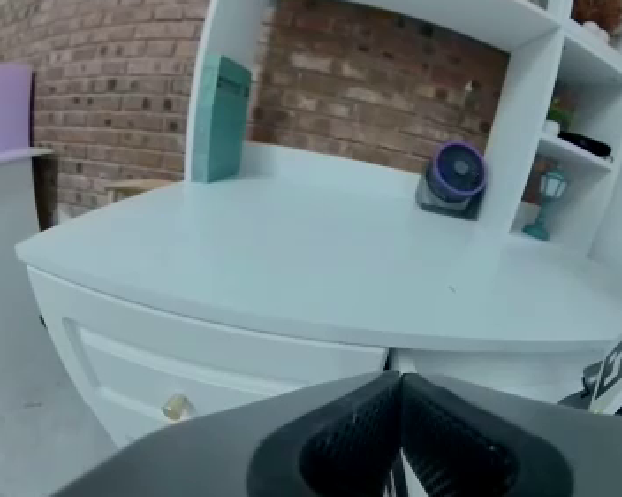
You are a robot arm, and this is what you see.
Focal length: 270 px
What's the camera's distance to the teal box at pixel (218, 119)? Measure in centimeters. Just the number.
52.9
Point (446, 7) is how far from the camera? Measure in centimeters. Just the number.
43.6
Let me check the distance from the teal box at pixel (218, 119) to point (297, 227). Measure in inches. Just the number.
12.6
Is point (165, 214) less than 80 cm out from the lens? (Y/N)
Y.
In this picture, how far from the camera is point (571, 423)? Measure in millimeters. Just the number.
39
